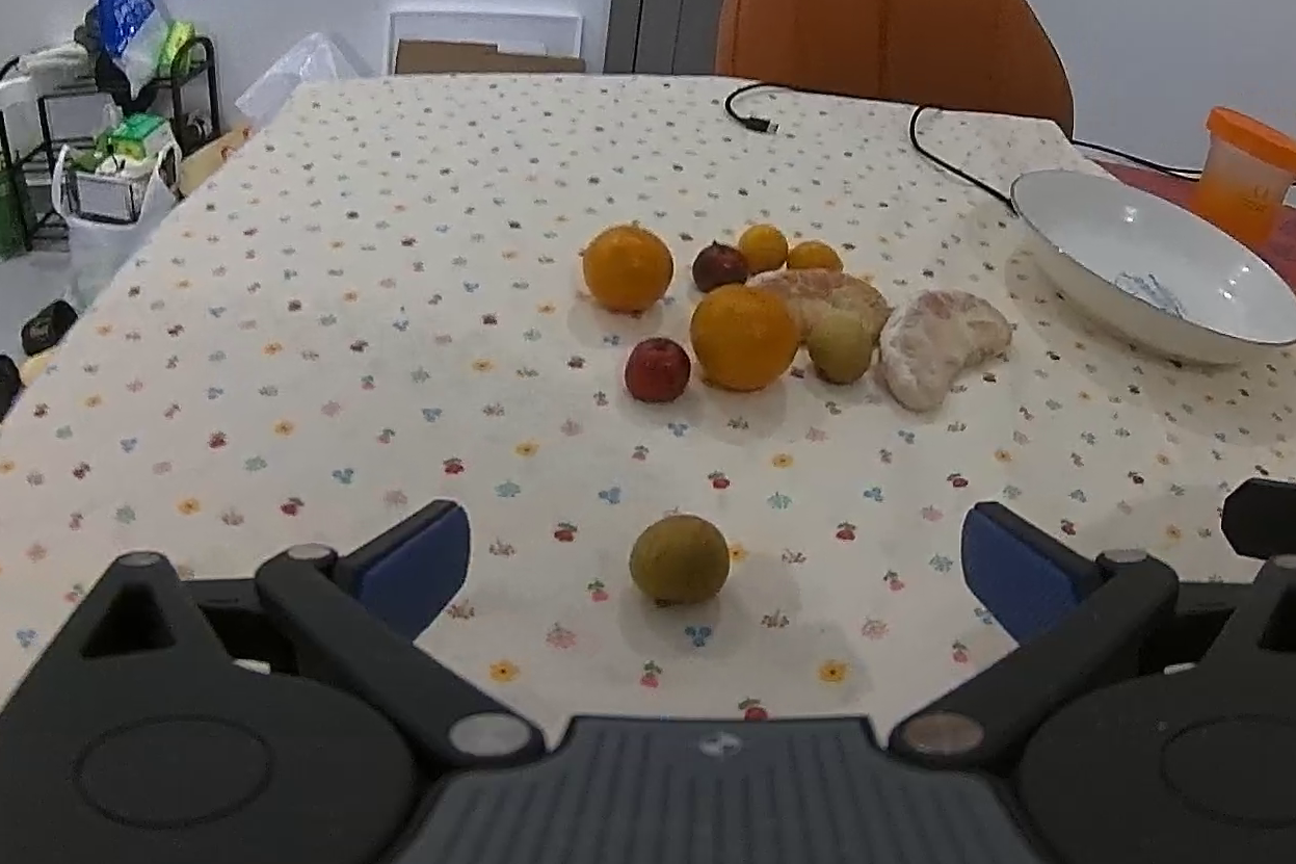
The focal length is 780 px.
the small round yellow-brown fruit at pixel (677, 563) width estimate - 1 inch.
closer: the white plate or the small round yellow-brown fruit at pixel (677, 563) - The small round yellow-brown fruit.
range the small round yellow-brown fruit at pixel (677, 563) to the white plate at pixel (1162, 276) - 16 inches.
